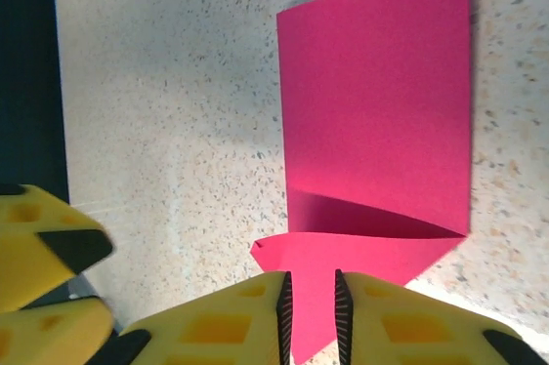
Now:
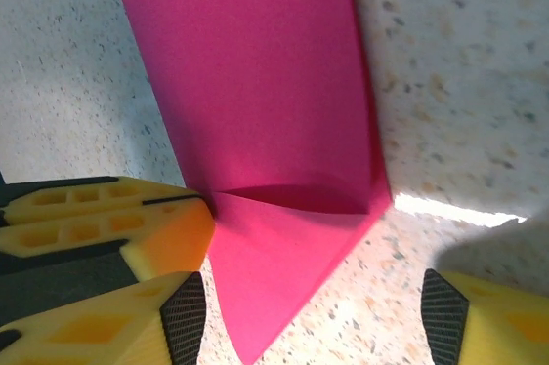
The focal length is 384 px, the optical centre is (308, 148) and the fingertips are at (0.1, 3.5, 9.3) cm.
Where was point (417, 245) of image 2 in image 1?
[478, 272]
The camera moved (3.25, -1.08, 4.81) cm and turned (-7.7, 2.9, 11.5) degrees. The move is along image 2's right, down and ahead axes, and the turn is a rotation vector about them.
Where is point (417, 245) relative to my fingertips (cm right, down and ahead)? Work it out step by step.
Match in image 1: (478, 272)
Lens distortion: small
Without the rotation = (478, 272) rotated by (7.7, -2.9, -11.5) degrees = (466, 183)
Shift in y = 183 - 245 = -62 px
Pixels from centre = 183 - 148 = 35 px
Depth = (focal length * move down - pixels from centre * move ahead) / shift = (384 * (-1.08) - 35 * 4.81) / (-62) = (-414.72 - 168.35) / (-62) = -583.07 / (-62) = 9.4 cm
Right of the camera = (x - centre x) * depth / focal length = (417 - 308) * 9.4 / 384 = 2.7 cm
Down from the camera = (y - centre y) * depth / focal length = (245 - 148) * 9.4 / 384 = 2.4 cm
From the fingertips = (right, down, depth) - fingertips = (2.7, 2.4, 9.4) - (0.1, 3.5, 9.3) = (2.6, -1.1, 0.1) cm
Between the fingers? maybe
